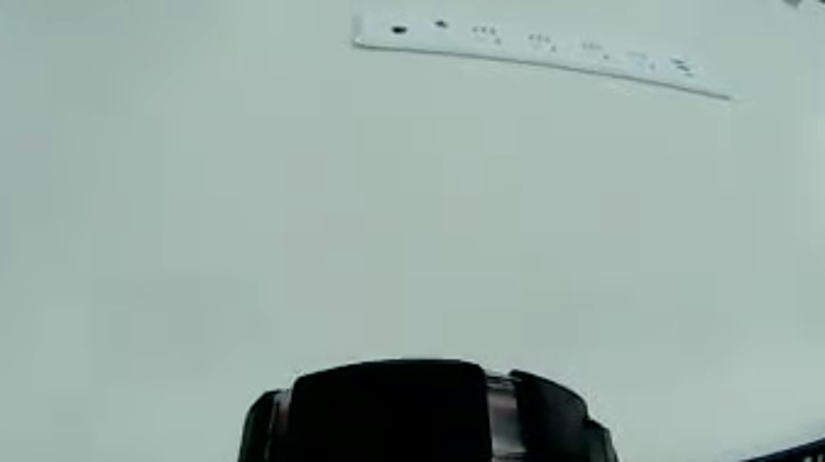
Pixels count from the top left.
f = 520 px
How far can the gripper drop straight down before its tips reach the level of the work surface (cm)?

4.3 centimetres

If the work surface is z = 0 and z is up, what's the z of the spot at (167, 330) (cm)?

0.0 centimetres

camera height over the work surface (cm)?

16.6 centimetres

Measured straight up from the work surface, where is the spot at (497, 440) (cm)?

8.6 centimetres

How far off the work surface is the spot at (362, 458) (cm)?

8.4 centimetres

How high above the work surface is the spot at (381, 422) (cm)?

8.5 centimetres

